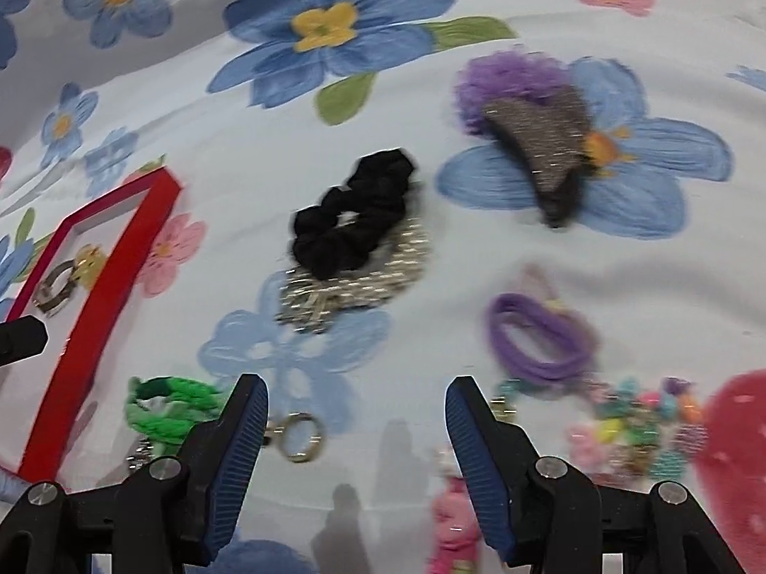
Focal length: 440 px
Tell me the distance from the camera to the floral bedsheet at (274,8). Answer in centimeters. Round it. 45 centimeters
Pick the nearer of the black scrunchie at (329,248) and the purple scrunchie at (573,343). the purple scrunchie
